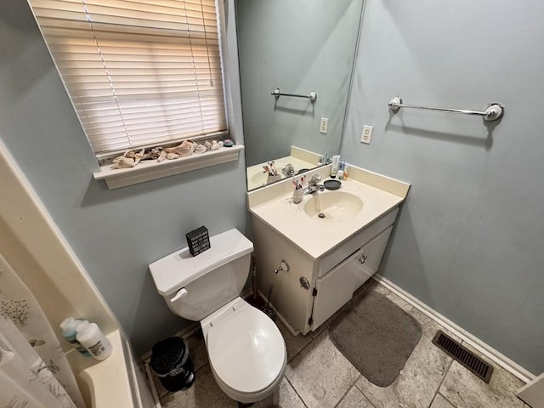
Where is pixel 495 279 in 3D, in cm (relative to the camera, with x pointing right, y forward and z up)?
(121, 118, -41)

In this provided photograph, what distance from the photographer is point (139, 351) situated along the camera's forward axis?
48.1 inches

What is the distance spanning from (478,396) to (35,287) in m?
2.08

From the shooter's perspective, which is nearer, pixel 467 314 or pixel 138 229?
pixel 138 229

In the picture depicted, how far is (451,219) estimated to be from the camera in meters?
1.24

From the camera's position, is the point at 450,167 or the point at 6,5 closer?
the point at 6,5

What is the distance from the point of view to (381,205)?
1337mm

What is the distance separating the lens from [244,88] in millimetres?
1062

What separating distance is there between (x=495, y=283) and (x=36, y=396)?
192cm

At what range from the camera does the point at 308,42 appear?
134cm

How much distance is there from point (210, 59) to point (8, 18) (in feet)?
1.89

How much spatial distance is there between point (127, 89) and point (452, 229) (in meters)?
1.73

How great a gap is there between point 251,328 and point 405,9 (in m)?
1.78

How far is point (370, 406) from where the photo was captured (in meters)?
1.11

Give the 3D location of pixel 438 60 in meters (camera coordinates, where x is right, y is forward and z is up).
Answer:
(0.82, 1.07, 0.70)

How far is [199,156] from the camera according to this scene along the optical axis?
95cm

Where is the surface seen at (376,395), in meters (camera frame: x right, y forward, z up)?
(0.55, 1.15, -1.01)

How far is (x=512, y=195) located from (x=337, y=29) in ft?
4.30

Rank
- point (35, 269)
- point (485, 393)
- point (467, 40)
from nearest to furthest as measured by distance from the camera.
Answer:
point (35, 269) < point (467, 40) < point (485, 393)

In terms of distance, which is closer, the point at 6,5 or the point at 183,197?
the point at 6,5

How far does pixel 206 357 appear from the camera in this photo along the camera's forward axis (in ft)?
4.31

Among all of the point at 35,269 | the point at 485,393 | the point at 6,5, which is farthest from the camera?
the point at 485,393

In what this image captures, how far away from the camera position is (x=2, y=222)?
25.1 inches
